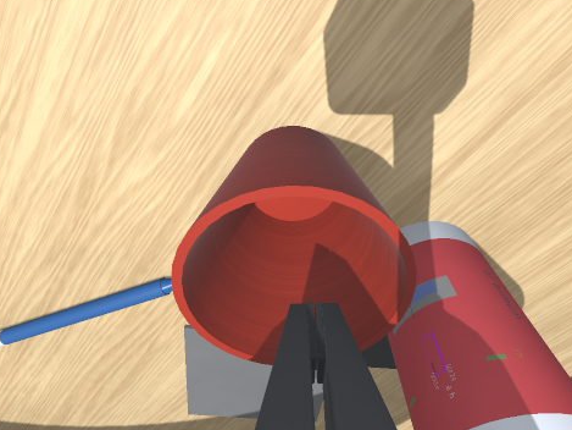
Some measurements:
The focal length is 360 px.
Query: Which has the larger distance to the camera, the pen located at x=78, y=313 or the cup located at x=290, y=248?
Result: That would be the pen.
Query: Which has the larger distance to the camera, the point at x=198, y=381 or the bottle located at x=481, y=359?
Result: That would be the point at x=198, y=381.
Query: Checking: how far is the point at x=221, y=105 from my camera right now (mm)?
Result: Its depth is about 152 mm.
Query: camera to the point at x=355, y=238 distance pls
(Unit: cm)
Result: 14.4 cm from the camera.
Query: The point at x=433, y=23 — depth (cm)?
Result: Around 13.5 cm.
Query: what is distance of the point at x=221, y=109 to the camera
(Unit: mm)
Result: 153 mm from the camera.
